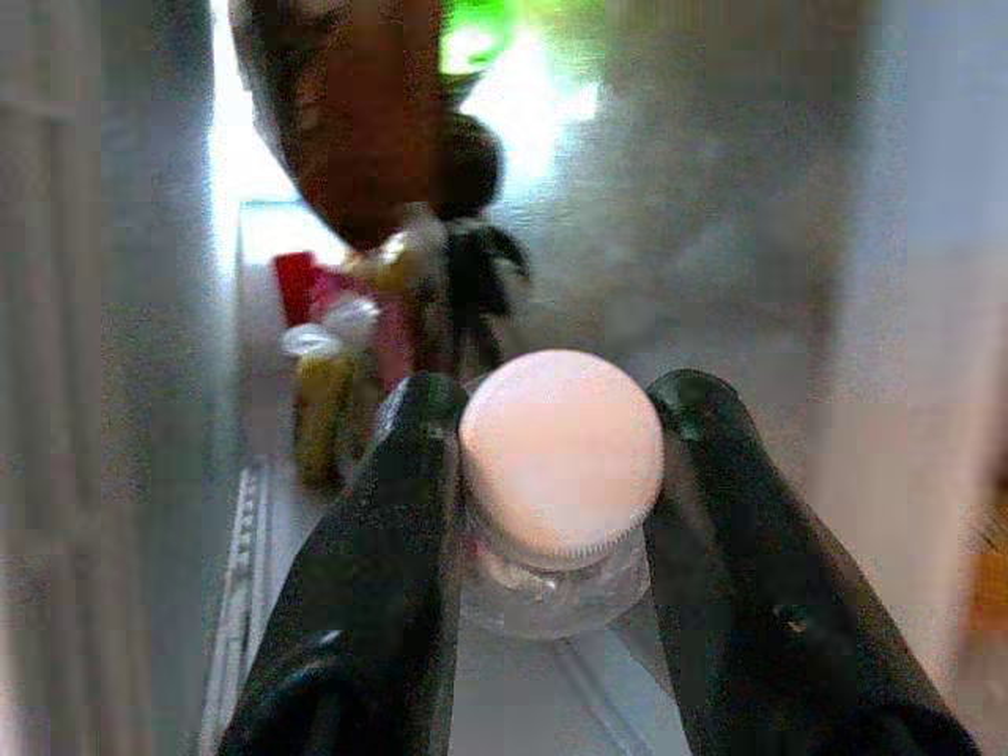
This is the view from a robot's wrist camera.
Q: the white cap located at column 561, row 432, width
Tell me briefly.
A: Around 2.5 centimeters, I'd say.
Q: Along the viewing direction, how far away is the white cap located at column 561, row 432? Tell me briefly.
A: Roughly 8.1 centimeters from the viewpoint.
